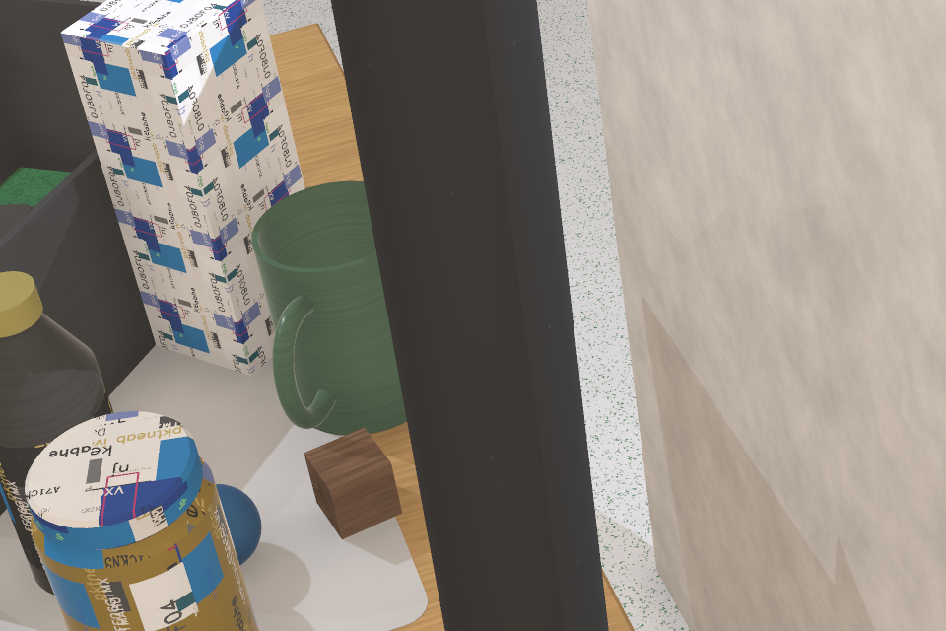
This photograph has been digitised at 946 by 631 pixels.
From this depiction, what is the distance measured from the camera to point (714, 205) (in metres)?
1.209

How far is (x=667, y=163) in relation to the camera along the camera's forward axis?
4.225ft

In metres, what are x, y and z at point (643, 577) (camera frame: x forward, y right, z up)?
(1.698, 0.151, -0.232)

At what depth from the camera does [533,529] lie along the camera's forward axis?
0.449 metres

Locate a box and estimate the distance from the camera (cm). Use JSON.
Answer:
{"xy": [190, 161], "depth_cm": 91.8}

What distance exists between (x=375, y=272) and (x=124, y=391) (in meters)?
0.183

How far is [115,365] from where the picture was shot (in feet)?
3.282

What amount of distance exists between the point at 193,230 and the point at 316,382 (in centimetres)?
9.9

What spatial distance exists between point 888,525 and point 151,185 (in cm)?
44.4

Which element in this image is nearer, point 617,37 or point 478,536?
point 478,536

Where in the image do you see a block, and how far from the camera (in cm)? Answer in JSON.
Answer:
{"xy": [353, 482], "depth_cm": 87.1}

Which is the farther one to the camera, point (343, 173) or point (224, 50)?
point (343, 173)

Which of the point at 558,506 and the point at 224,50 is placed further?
the point at 224,50

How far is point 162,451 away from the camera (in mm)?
732

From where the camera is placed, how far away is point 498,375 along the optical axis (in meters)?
0.422

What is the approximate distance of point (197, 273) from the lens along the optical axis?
0.968 metres

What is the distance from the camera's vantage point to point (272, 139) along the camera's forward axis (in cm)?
96.3

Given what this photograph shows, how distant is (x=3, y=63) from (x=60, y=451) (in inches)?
19.05

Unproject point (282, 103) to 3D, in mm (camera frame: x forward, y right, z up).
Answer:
(963, -96, 107)
